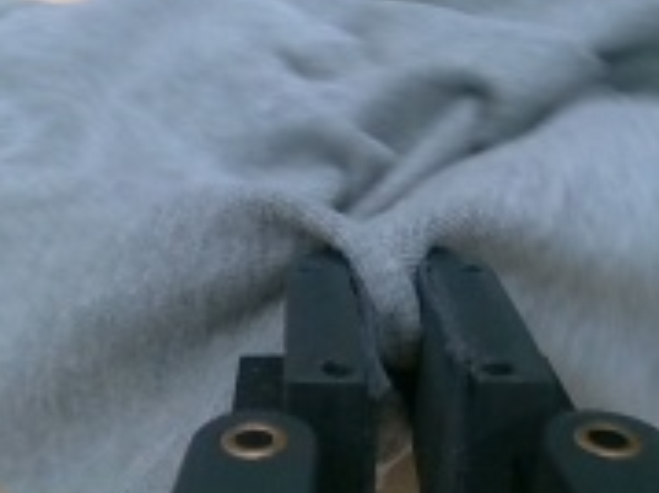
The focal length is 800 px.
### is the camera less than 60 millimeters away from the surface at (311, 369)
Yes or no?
No.

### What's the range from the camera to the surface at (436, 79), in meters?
0.198 meters.

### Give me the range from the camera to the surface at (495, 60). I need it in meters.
0.200 meters.

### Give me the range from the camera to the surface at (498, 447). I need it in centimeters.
7.8 centimeters.

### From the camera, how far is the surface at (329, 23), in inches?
9.5 inches.

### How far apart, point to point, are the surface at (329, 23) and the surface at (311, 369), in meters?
0.181 meters.

